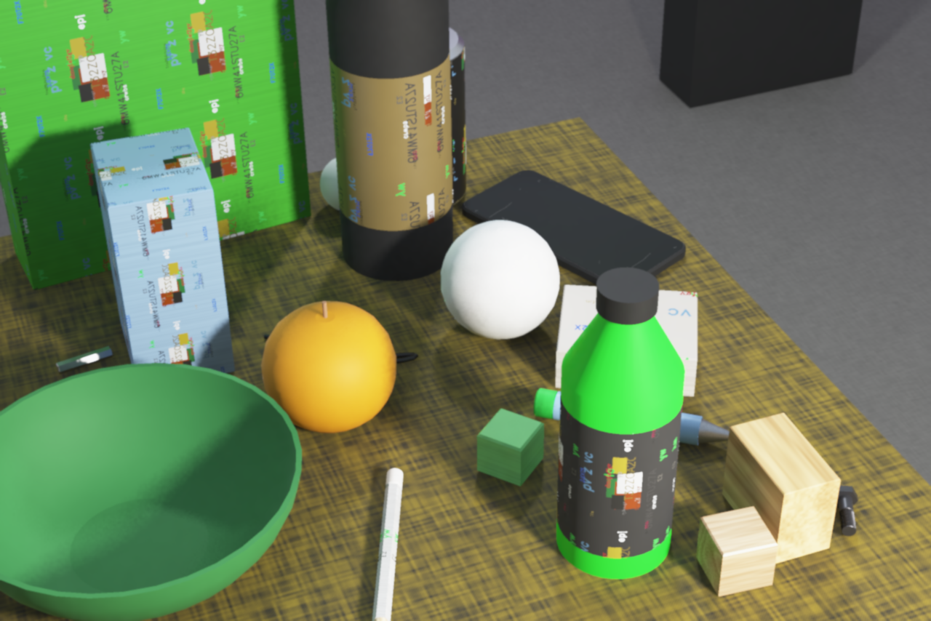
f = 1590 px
camera to pixel (x=915, y=555) distance pls
~84.1 cm

What's the depth to the ball at (x=500, y=279)?
~95.3 cm

What's the range from the camera to the block at (x=736, y=551)?
~80.3 cm

Distance to pixel (x=774, y=299) exceeds distance to pixel (x=612, y=521) by how much?
~137.1 cm

